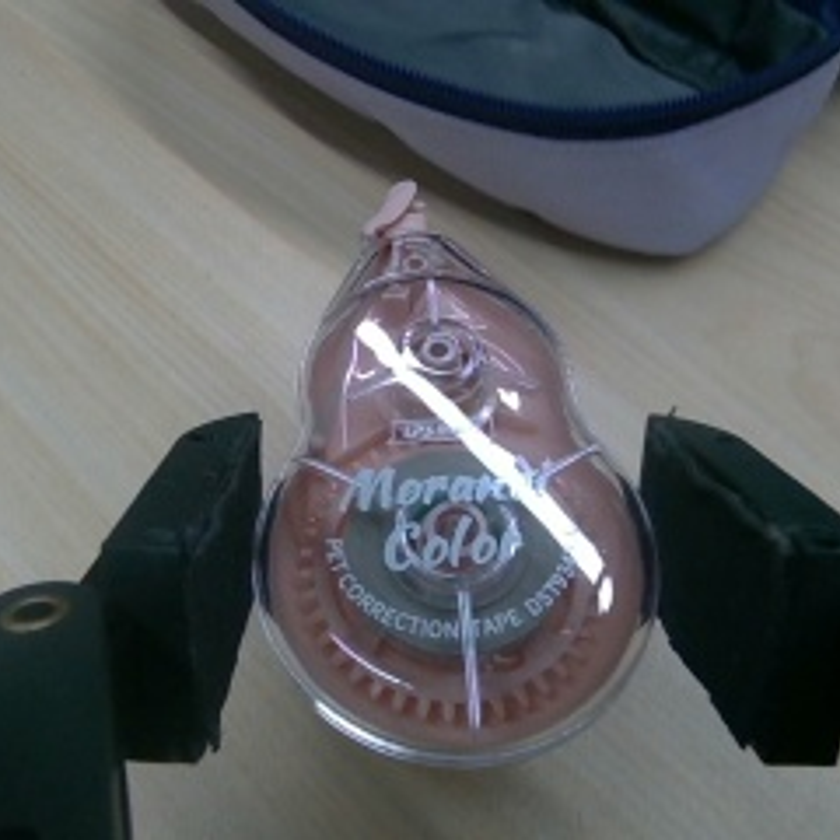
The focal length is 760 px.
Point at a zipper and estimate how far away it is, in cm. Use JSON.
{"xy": [656, 117], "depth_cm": 15.9}
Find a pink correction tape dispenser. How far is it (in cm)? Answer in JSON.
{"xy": [453, 572], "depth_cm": 8.2}
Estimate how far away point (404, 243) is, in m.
0.120
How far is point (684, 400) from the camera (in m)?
0.176
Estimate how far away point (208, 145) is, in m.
0.218
